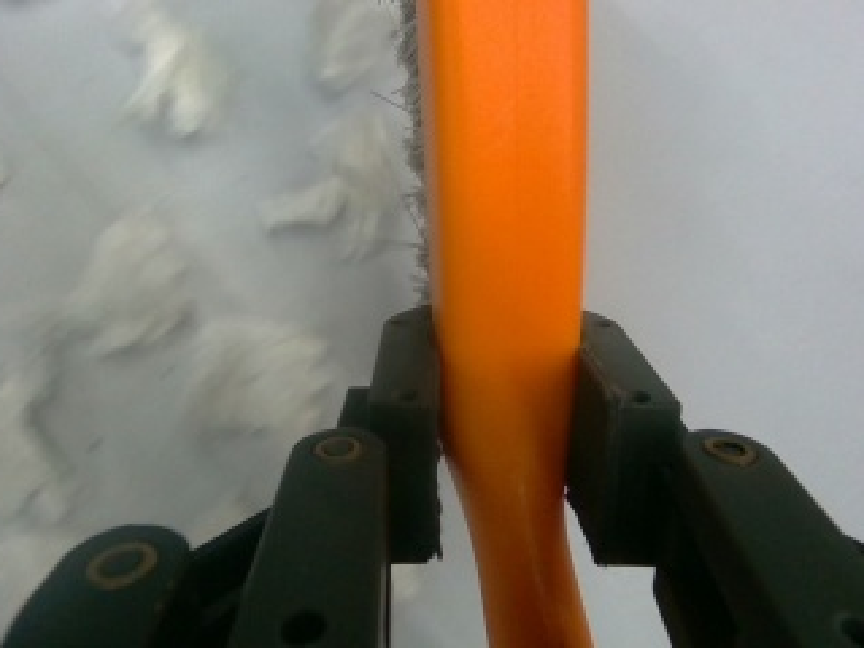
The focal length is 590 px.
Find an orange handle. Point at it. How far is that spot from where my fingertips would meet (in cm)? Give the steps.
Where the fingertips would meet: pixel (490, 357), depth ~ 11.2 cm
Orange handle: pixel (503, 55), depth ~ 7.9 cm
Ahead = object depth - fingertip depth = 7.9 - 11.2 = -3.3 cm
Right of the fingertips ~ -0.1 cm
Down from the fingertips ~ -4.3 cm
Distance = sqrt(ahead**2 + right**2 + down**2) = sqrt((-3.3)**2 + (-0.1)**2 + (-4.3)**2) = 5.4 cm
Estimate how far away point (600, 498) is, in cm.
7.9
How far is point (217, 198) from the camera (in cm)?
18.9
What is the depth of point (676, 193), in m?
0.21
